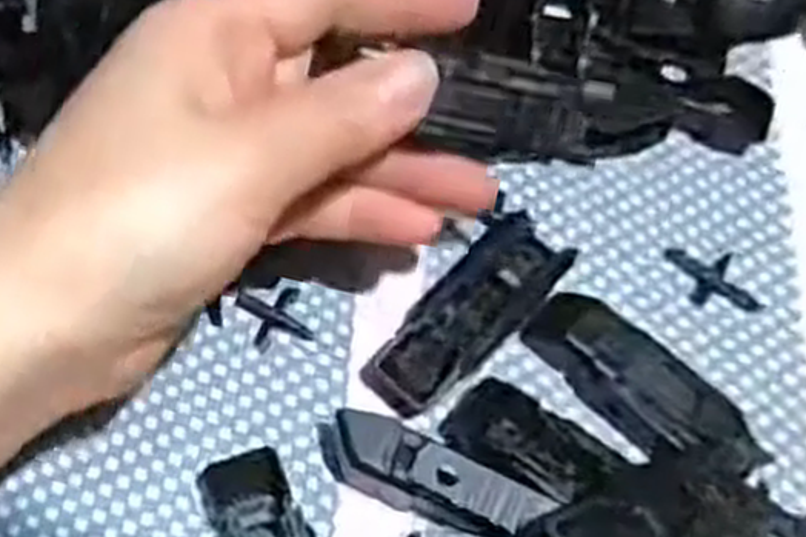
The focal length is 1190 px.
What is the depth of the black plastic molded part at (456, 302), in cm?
31.9
